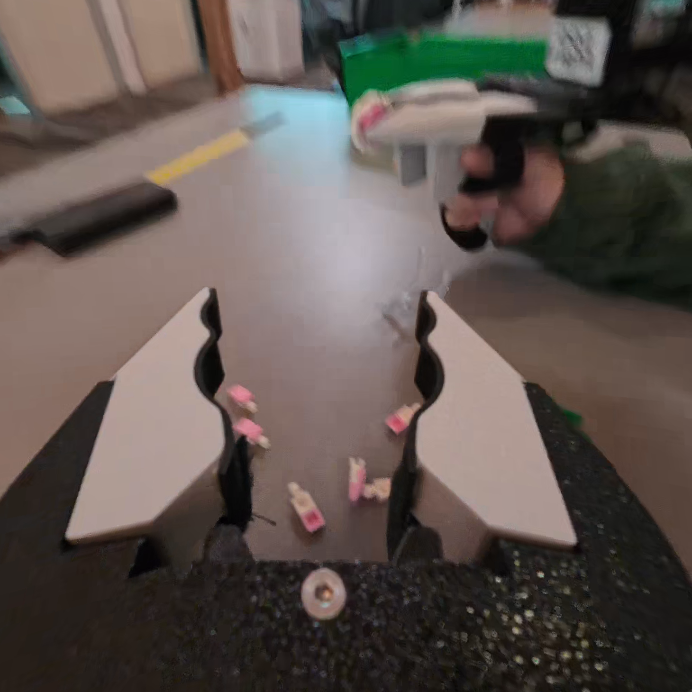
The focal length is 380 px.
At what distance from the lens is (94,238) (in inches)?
13.31

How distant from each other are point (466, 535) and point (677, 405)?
0.773 ft

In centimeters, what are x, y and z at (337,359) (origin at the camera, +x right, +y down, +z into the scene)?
(-0.8, 0.8, 25.1)

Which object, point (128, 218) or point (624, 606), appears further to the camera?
point (128, 218)

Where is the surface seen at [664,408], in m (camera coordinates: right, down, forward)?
(0.178, 0.034, 0.232)

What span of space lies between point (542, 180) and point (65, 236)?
0.384 metres

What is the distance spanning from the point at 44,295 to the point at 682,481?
429 millimetres

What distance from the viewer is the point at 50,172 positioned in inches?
18.27

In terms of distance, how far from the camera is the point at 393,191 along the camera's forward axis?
43.4cm

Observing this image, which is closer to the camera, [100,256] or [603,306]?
[603,306]

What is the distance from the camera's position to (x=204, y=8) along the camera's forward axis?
2836 mm

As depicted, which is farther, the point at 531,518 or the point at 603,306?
the point at 603,306

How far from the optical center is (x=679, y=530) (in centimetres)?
18.6

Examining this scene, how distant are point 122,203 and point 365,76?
1.227 feet

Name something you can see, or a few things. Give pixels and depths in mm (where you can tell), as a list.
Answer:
- crumpled clear wrapper [401, 307]
- green sleeve [652, 228]: 272 mm
- green box [441, 61]: 467 mm
- yellow strip [199, 157]: 505 mm
- grey table [283, 218]: 384 mm
- black flat bar [101, 213]: 339 mm

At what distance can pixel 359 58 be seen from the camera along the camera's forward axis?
0.501 metres

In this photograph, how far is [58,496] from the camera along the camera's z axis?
6.2 cm

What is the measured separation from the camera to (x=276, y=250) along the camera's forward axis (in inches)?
13.43
